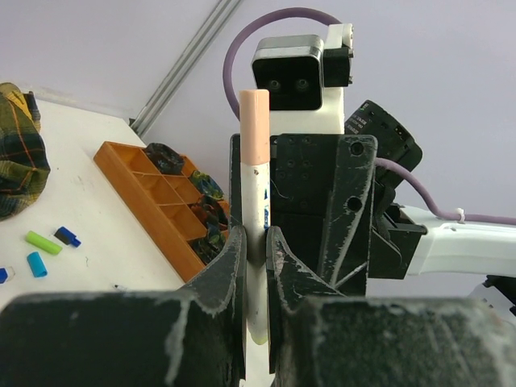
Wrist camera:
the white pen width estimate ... 12 millimeters.
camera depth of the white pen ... 125 millimeters.
